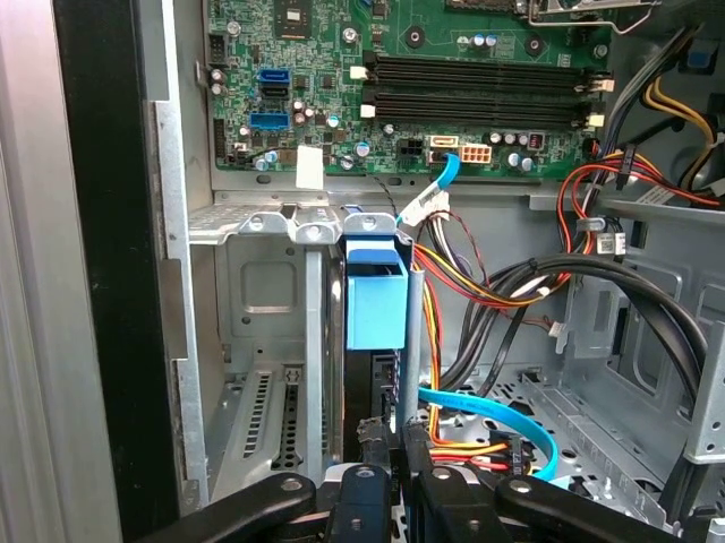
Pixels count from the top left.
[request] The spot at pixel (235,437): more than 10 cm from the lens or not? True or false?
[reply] true
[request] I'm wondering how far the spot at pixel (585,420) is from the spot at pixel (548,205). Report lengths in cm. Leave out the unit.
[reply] 14.4
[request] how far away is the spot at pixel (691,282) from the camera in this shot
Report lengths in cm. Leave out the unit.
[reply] 22.1
